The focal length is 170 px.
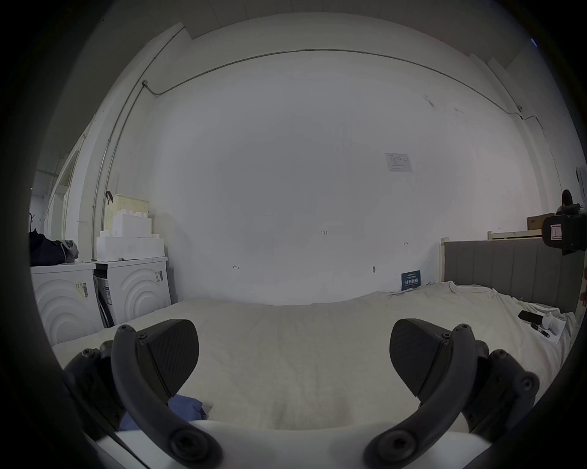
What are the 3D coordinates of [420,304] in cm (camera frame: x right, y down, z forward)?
(68.7, 37.6, 73.1)

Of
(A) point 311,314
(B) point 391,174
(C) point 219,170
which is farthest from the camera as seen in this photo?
(C) point 219,170

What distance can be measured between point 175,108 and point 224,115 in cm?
86.8

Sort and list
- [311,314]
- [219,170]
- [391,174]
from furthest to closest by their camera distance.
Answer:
[219,170], [391,174], [311,314]

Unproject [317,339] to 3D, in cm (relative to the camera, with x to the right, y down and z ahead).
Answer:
(9.2, 41.5, 60.9)

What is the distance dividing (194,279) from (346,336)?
1.205 metres

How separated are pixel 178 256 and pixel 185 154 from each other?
948mm

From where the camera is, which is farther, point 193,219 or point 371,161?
point 193,219

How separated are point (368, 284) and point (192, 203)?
151.5cm

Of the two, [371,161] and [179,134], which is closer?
[371,161]

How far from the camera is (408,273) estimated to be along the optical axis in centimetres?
109.7

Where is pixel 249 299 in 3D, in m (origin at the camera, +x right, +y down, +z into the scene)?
(-0.321, 0.471, 1.184)

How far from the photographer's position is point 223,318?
32.66 inches

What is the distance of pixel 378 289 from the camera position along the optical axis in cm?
111.1

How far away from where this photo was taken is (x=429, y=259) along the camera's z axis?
1084 mm

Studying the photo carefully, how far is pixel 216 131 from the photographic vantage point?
129.2 centimetres

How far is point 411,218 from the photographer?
1119 mm

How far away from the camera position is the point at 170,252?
4.200 ft

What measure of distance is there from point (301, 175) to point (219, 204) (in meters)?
0.664

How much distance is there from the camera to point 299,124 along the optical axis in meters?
1.225

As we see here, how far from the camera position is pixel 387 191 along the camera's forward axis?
1.145 meters

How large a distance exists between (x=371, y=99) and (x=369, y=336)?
1.829m

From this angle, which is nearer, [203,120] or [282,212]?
[282,212]
